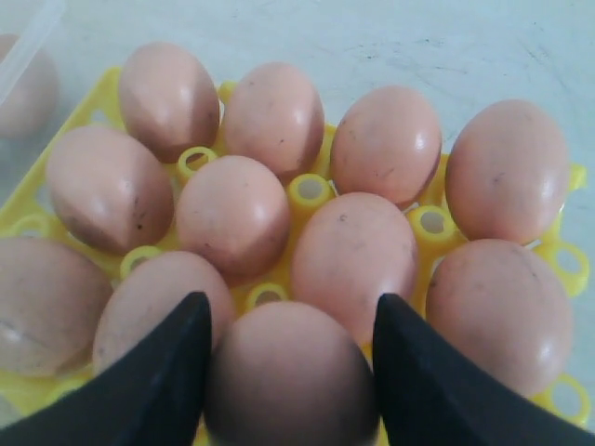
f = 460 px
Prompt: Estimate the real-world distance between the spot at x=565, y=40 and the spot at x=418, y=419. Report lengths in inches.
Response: About 10.9 in.

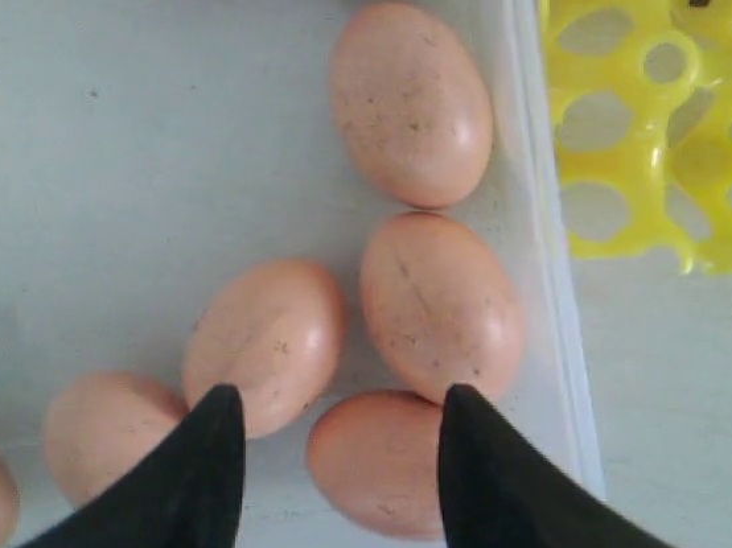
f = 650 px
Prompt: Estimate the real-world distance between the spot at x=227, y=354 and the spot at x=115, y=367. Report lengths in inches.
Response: About 2.9 in.

